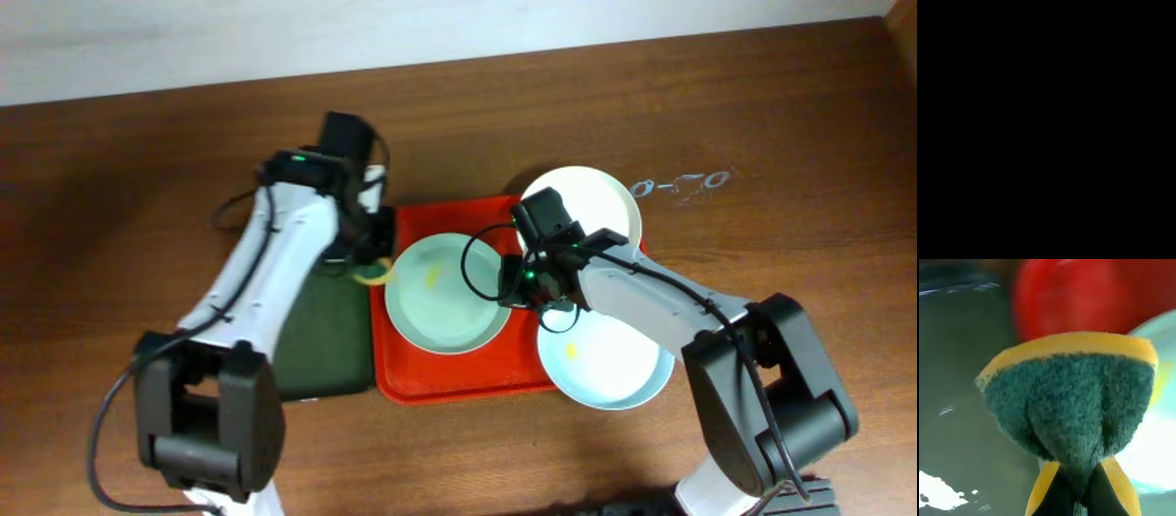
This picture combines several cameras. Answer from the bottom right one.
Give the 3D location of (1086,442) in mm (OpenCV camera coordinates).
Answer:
(13, 18, 74)

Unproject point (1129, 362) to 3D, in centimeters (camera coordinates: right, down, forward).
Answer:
(2.5, -0.8, 6.8)

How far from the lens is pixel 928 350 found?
171 millimetres

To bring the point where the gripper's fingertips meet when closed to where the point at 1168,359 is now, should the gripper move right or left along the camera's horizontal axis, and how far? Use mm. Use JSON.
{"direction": "right", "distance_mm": 80}

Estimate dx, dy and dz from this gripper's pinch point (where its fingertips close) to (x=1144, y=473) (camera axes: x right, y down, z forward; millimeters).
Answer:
(75, 46, 109)

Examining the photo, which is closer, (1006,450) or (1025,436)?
(1025,436)

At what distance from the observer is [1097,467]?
3.04 inches

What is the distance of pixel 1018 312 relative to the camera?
0.160 meters

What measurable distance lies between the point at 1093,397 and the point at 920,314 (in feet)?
0.467

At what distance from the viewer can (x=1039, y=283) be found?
0.506ft

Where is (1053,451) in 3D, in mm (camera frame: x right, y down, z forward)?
(2, 21, 76)

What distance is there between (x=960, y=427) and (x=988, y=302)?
3.76 inches

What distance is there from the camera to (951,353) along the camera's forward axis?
0.562ft

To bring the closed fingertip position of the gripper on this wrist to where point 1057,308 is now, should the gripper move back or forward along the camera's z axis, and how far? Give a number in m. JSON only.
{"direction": "forward", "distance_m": 0.065}

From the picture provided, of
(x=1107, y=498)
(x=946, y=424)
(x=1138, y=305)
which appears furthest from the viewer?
(x=946, y=424)

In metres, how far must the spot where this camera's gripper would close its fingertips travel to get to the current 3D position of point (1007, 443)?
0.109

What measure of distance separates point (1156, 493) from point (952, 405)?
199 mm

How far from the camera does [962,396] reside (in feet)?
0.595

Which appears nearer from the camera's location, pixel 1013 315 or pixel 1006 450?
pixel 1013 315

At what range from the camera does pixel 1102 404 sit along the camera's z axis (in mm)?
72

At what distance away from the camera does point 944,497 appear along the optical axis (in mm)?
212

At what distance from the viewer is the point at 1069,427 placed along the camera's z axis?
0.238 feet

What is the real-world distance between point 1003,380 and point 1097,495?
4.5cm

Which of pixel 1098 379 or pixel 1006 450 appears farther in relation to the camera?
pixel 1006 450

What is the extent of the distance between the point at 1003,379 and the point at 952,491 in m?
0.174

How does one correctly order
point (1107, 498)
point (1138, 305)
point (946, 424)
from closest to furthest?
point (1107, 498), point (1138, 305), point (946, 424)

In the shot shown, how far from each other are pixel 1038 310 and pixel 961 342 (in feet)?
0.187
